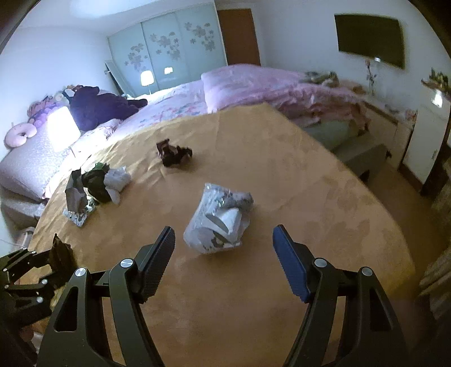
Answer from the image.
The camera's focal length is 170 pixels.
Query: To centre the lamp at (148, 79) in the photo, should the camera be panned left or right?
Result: left
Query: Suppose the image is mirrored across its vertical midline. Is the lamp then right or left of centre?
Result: right
